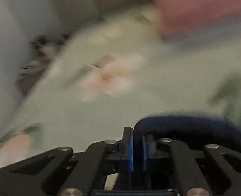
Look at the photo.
The range from the camera to the surface at [212, 83] is 34.0 cm.
As far as I can tell, the surface at [57, 140] is 42.6 cm from the camera.
The surface at [47, 140] is at a depth of 44.4 cm.
As far as I can tell, the surface at [116, 156] is 9.7 cm from the camera.
Looking at the surface at [212, 170] and the surface at [125, 57], what sits nearer the lens is the surface at [212, 170].
The 3D distance between the surface at [212, 83] and the surface at [116, 156] comes to 29.3 cm.
Going straight from the surface at [212, 170] to the surface at [125, 57] covers 52.3 cm.
